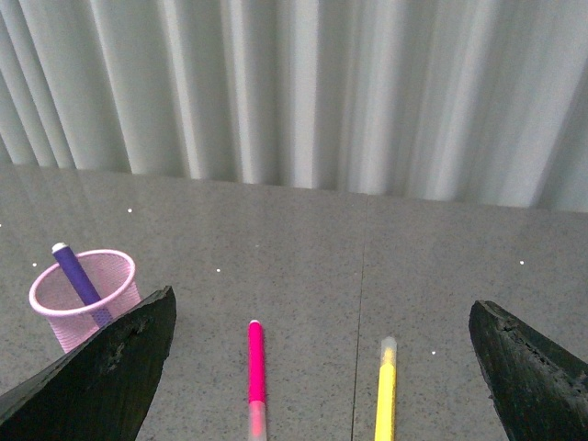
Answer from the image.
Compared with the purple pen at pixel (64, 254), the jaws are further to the right in the image.
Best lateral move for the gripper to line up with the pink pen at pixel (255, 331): left.
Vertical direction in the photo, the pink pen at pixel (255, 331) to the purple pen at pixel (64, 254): up.
